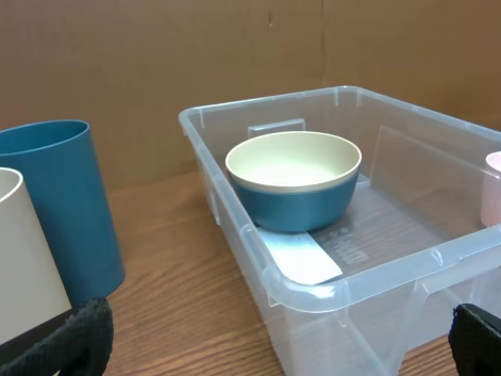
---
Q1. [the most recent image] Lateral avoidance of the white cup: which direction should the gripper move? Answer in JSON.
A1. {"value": "right"}

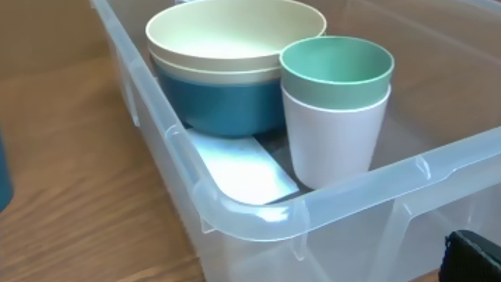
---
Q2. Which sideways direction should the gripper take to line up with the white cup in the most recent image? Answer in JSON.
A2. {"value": "right"}

